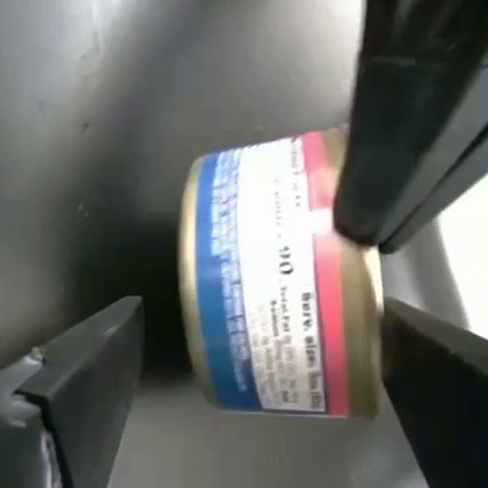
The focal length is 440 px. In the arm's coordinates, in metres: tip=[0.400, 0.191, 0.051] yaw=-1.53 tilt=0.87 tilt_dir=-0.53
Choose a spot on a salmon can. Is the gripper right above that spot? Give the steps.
Salmon can: at (281, 285)
Where the gripper would land: (259, 319)
Error right in the picture ≈ -0.005 m (measured in the arm's xy plane; from this camera angle, the point appears right of the landing spot)
Error up in the picture ≈ 0.005 m
Picture right, in the arm's axes = (cos(yaw), sin(yaw)) = (cos(-1.53), sin(-1.53)) = (0.041, -0.999)
Picture up, in the arm's axes = (-sin(yaw), cos(yaw)) = (0.999, 0.041)
Move = error right · picture right + error up · picture up = -0.005 · (0.041, -0.999) + 0.005 · (0.999, 0.041) = (0.005, 0.005) m
Goal = tip + move = (0.400, 0.191) + (0.005, 0.005) = (0.405, 0.196) m
Length of the move = √(0.005² + 0.005²) = 0.007 m
Lined up (within 0.02 m)? 0.007 < 0.02, so yes
